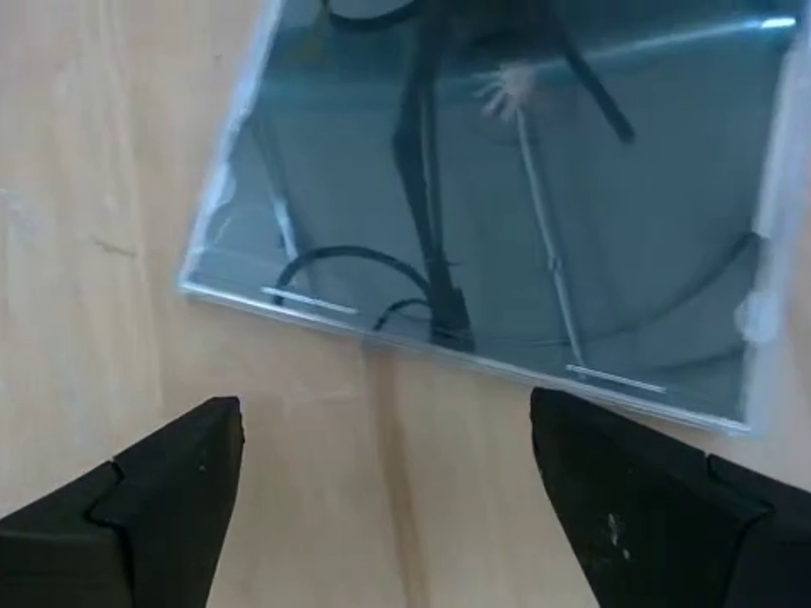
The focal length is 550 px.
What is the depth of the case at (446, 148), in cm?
13.8
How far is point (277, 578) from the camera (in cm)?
12.3
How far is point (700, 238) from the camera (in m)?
0.132
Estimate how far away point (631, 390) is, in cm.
12.6
